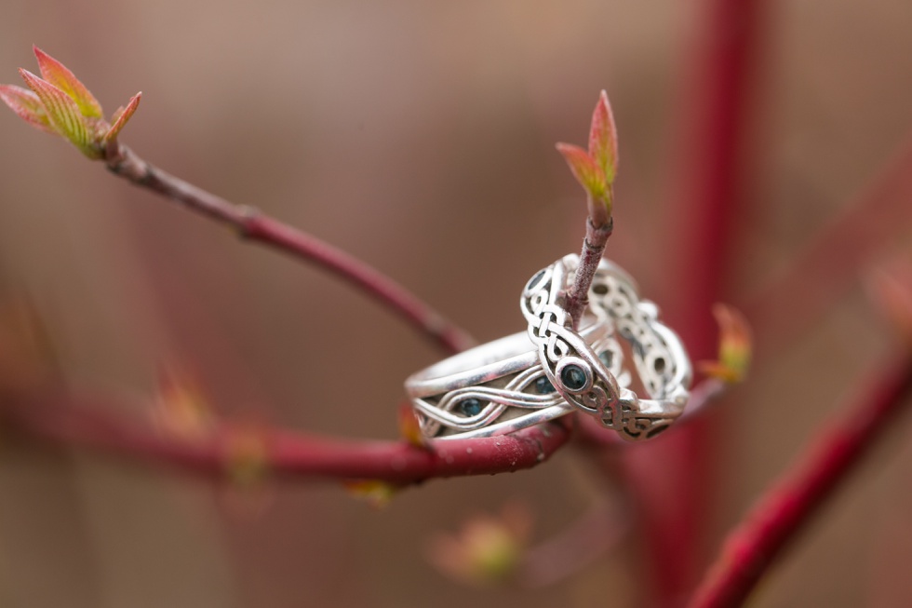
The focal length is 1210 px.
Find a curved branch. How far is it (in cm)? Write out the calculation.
Position in the image: (289, 244)
Endpoints: (105, 152), (471, 339)
Apparent size = sqrt((471 - 105)**2 + (339 - 152)**2) = 411 px
Real size ~ 4.2 cm
Distance = focal length * real size / apparent size = 1210 * 4.2 / 411 = 12.4 cm
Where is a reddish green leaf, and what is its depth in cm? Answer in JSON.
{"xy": [604, 138], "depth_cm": 10.7}
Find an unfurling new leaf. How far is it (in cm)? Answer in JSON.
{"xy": [596, 155], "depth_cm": 10.6}
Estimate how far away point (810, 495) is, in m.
0.143
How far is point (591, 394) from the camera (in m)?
0.113
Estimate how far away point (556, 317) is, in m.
0.114
